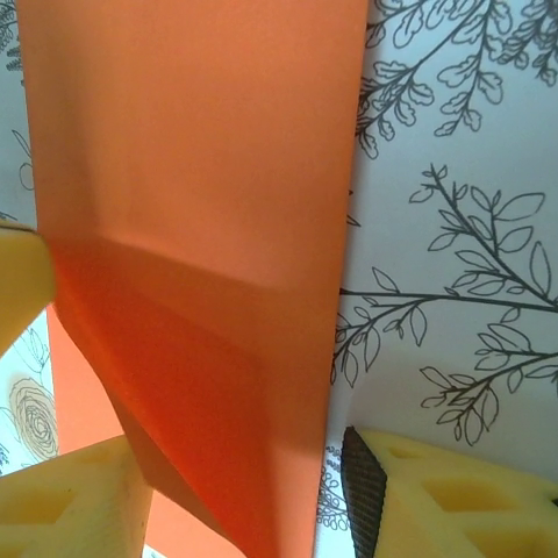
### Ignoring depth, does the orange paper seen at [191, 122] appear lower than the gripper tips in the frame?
no

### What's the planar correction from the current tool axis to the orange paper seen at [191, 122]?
left: 1.2 cm, then up: 6.1 cm

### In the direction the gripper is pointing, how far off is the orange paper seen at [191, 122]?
2.8 cm

